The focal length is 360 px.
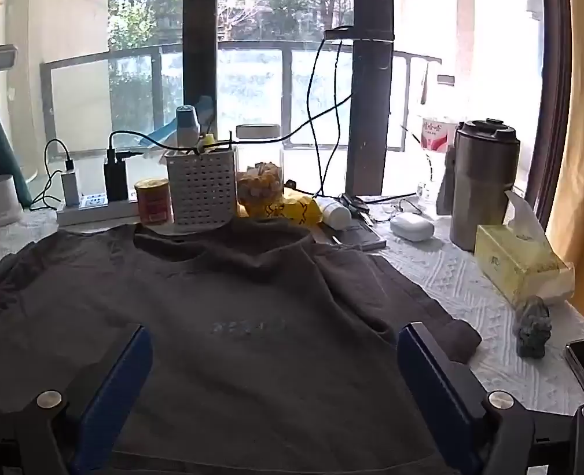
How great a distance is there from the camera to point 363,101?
614 millimetres

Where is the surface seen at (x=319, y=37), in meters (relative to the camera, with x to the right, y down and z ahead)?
(0.053, -0.364, 0.579)

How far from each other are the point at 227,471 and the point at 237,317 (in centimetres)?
15.8

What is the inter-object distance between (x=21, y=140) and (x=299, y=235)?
6.846 feet

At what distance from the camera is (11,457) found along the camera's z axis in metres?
0.049

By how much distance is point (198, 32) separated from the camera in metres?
0.555

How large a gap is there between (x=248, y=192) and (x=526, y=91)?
5.948ft

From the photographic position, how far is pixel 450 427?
0.070 metres

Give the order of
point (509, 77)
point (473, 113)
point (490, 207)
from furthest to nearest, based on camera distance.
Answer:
point (473, 113) > point (509, 77) > point (490, 207)

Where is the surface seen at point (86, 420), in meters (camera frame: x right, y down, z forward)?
(-0.044, 0.040, 0.061)

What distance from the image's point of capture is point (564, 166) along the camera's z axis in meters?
0.475

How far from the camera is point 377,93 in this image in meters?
0.607

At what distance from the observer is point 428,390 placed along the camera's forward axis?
0.086m

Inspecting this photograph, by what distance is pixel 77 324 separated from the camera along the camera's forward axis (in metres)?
0.297

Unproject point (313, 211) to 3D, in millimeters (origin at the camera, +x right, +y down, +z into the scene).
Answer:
(30, -36, 491)

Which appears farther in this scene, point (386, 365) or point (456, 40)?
point (456, 40)

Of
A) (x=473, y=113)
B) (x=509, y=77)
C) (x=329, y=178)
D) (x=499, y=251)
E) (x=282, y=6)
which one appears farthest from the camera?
(x=473, y=113)

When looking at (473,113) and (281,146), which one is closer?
(281,146)

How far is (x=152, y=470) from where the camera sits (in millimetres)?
173

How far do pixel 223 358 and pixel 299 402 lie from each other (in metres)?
0.076

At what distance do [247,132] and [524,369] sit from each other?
0.431 meters

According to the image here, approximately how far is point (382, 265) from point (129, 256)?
311 millimetres
